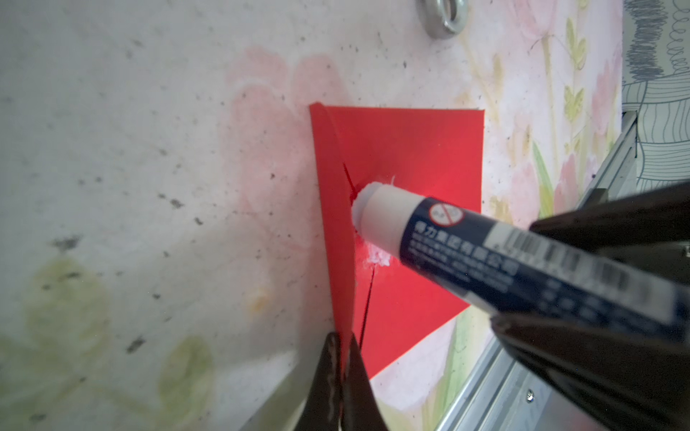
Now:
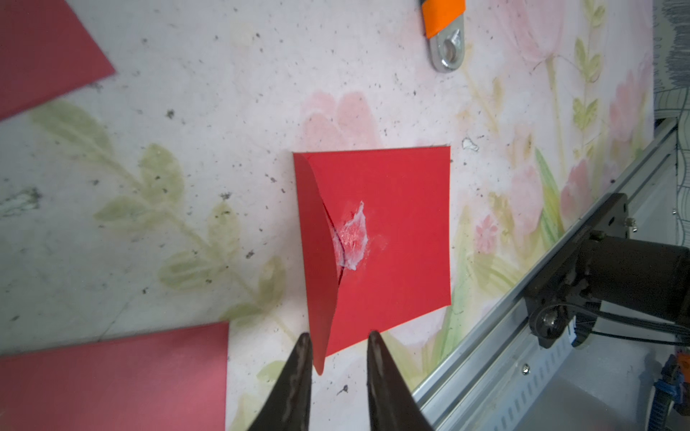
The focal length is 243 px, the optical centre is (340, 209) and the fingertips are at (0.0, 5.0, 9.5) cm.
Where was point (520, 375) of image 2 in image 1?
[525, 404]
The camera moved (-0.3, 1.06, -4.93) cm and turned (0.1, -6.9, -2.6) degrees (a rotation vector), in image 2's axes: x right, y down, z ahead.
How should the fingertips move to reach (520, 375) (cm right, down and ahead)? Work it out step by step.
In image 1: (525, 404)
Lens distortion: small
Without the rotation = (525, 404) rotated by (-0.1, 6.9, 2.6) degrees = (566, 435)
Disparity in y = 435 - 375 = 60 px
Pixels from centre = 435 - 209 = 226 px
Depth = (focal length * move down - pixels from centre * move ahead) / disparity = (243 * 1.06 - 226 * (-4.93)) / 60 = (257.58 - (-1114.18)) / 60 = 1371.76 / 60 = 22.9 cm
Right of the camera: about 17.2 cm
Down from the camera: about 14.7 cm
Offset = (right, down, depth) - fingertips = (17.2, 14.7, 22.9) - (0.0, 5.0, 9.5) = (17.2, 9.7, 13.4) cm
Between the fingers? no
